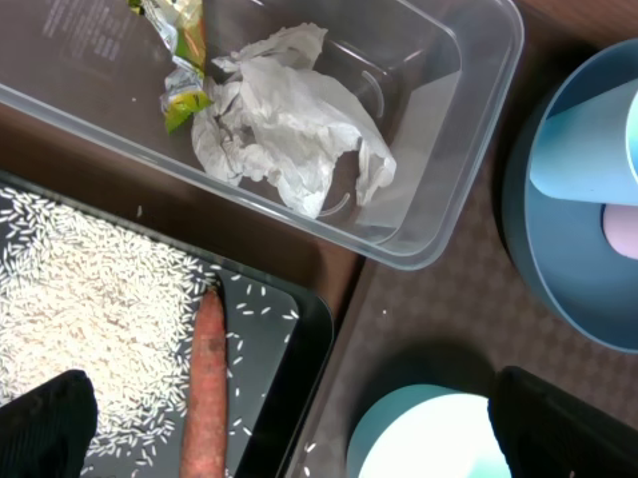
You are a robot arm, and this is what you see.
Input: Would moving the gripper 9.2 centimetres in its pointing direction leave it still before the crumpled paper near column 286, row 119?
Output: Yes
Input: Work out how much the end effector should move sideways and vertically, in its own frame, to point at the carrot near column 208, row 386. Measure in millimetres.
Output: 45 millimetres left, 111 millimetres down
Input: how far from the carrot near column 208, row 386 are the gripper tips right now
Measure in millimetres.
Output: 164 millimetres
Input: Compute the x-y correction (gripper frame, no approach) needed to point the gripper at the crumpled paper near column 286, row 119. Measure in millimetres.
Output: 1 millimetre left; 31 millimetres up
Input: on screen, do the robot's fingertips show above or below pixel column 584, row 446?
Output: Above
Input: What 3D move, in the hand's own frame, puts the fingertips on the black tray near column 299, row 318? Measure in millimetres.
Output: 7 millimetres right, 95 millimetres down, 156 millimetres forward
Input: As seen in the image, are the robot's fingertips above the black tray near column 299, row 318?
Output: No
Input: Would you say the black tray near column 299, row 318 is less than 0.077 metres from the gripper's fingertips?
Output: No
